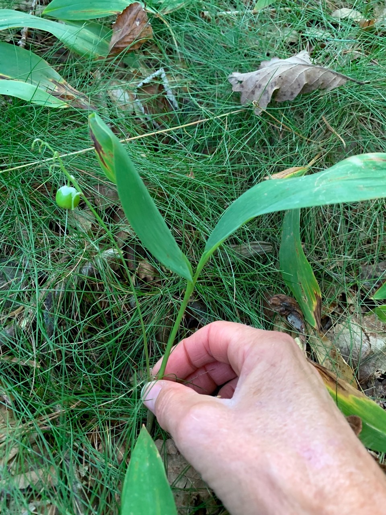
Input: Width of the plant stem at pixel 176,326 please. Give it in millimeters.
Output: 3 mm
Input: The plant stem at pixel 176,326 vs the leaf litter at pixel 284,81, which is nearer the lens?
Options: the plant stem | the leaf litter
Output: the plant stem
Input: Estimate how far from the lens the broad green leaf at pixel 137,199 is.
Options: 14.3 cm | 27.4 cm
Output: 27.4 cm
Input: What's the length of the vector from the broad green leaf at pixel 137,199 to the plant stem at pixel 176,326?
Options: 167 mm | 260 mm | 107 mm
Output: 107 mm
